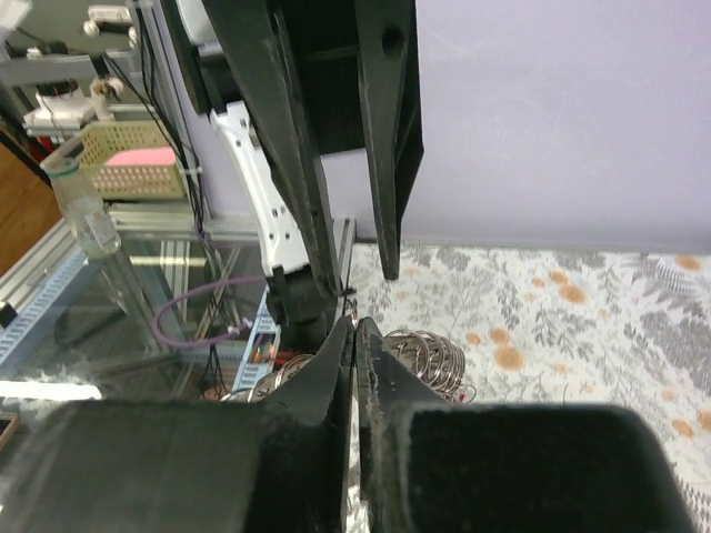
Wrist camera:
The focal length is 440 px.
Q1. In this picture, how far from the camera is point 131,177? A rough figure will do.
A1. ~89cm

Q2. In this picture, how far from the camera is point 20,305? A rough figure will do.
A2. ~69cm

Q3. In this picture, how far from the camera is point 60,203? A rough figure will do.
A3. ~71cm

Q4. In this picture, how far from the camera is point 594,70? A rough figure will do.
A4. ~64cm

Q5. In this picture, how far from the camera is point 34,219? A rough figure will do.
A5. ~204cm

Q6. In this picture, how far from the camera is point 601,121? A rough figure will do.
A6. ~68cm

Q7. Estimate how far from the lens point 653,209 is. A rough figure will do.
A7. ~78cm

Q8. I need the actual distance from point 653,209 to point 601,121, not the on-screen one. A rough figure will do.
A8. ~22cm

